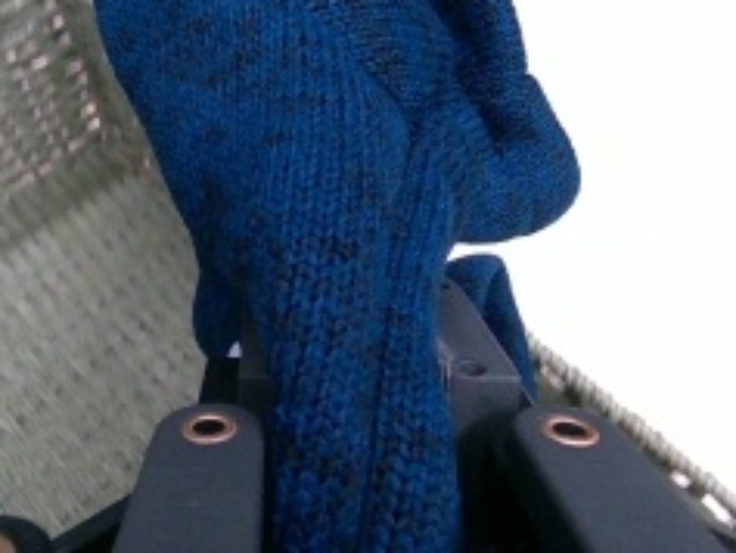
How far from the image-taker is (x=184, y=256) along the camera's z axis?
13.68 inches

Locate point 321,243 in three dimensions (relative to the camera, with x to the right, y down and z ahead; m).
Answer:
(-0.006, -0.004, 0.084)

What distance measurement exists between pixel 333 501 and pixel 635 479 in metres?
0.030

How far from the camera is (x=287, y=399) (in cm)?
7.6

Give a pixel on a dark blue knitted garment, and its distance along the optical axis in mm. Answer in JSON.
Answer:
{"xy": [361, 187], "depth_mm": 89}

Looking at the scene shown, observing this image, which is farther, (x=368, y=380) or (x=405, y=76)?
(x=405, y=76)

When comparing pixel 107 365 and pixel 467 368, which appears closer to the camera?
pixel 467 368

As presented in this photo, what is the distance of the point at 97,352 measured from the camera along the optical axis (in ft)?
1.028

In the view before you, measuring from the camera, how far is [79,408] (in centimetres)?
29.8

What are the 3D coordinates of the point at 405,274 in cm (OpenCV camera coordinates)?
(0.4, 0.0, 8.7)

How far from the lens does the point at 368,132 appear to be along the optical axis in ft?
0.308

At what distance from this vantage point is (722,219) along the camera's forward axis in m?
0.415

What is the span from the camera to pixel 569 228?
0.395 m

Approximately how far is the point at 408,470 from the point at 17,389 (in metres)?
0.282

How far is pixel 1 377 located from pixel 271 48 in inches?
10.53

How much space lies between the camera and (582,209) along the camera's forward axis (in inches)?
15.88

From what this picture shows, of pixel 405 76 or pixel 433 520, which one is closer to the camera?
pixel 433 520
